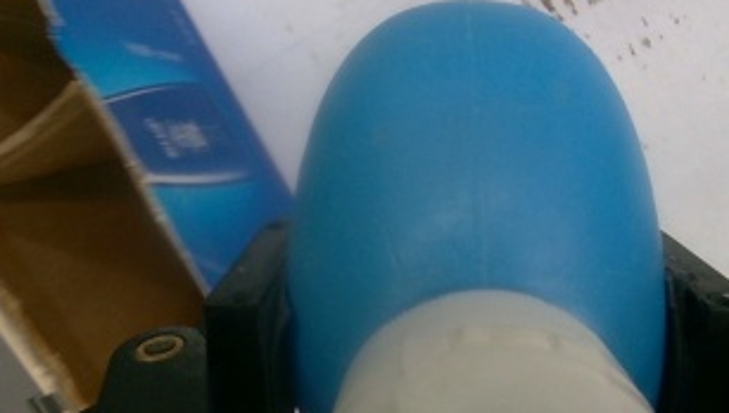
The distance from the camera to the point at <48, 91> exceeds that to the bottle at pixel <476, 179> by 27.9 cm.
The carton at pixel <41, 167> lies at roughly 29.2 cm from the camera.
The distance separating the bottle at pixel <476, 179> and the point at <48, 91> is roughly 36.4 cm.
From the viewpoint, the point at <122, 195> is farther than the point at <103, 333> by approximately 7.1 cm.
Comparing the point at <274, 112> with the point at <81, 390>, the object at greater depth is the point at <274, 112>.
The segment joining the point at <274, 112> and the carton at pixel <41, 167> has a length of 14.6 cm.
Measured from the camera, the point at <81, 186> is 33.2 cm away.
